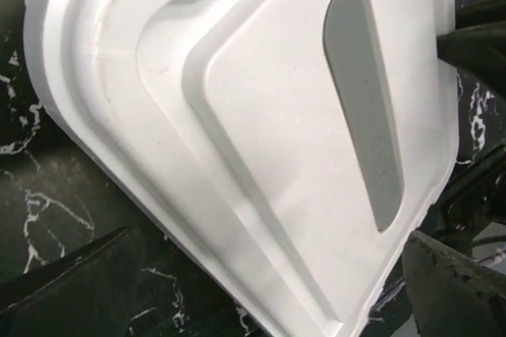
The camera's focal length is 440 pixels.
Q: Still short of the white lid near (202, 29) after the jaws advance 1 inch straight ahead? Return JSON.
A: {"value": true}
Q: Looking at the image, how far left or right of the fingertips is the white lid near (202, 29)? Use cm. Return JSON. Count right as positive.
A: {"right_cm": -2.2}
